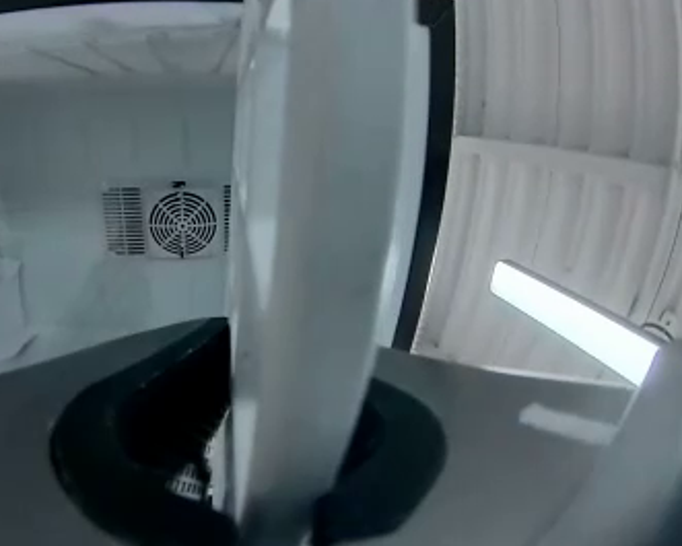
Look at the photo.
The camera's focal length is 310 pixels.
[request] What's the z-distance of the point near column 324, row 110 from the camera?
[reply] 1.7 inches.
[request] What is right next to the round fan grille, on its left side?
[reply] A rectangular slatted vent
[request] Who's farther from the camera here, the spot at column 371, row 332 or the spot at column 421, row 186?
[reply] The spot at column 421, row 186.
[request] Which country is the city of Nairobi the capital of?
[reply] Nairobi is the capital of Kenya.
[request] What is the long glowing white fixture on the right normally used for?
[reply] Lighting up a room
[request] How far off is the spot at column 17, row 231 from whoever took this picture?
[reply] 7.5 inches.
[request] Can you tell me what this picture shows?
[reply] A close-up wrist-camera view shows a pale upright panel in front of the gripper, with a white wall holding a round vent grille on the left and a ridged ceiling with a bright light on the right.
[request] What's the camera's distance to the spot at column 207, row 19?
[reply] 4.0 inches.
